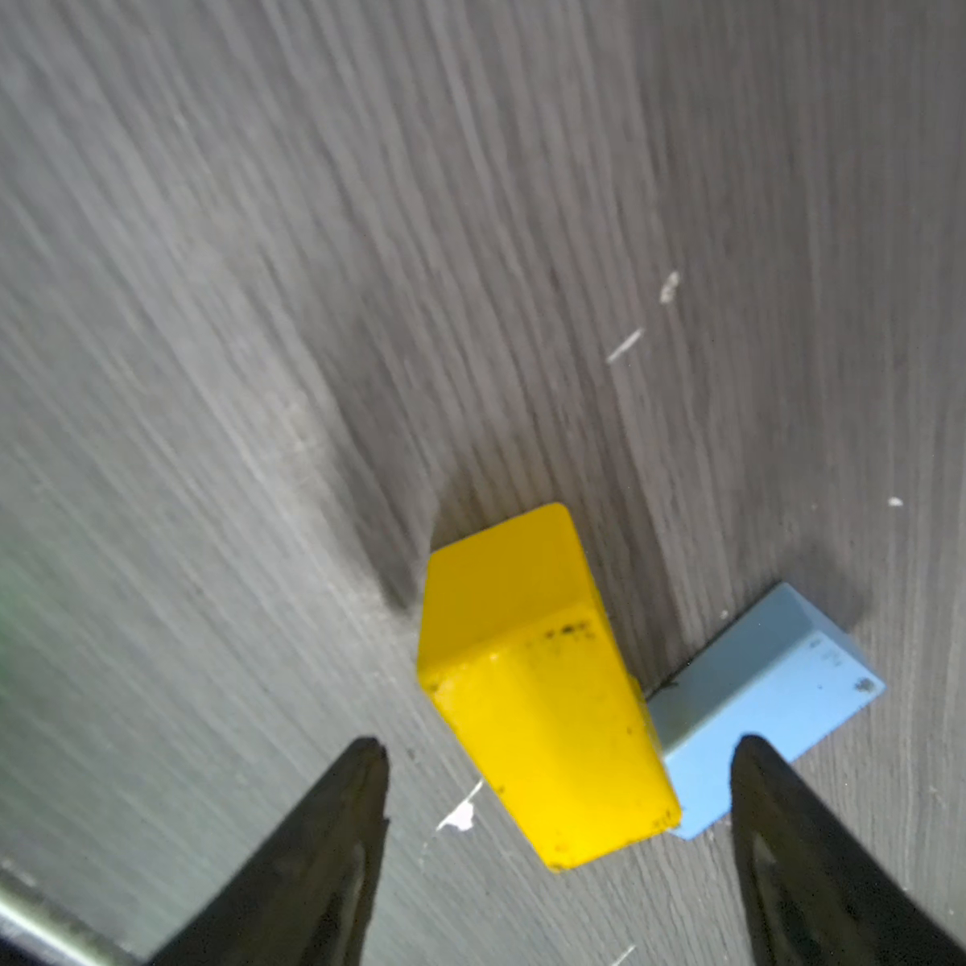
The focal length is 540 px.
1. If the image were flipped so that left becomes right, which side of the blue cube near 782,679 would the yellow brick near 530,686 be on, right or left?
right
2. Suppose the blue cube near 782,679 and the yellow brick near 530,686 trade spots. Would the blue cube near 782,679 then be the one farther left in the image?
yes
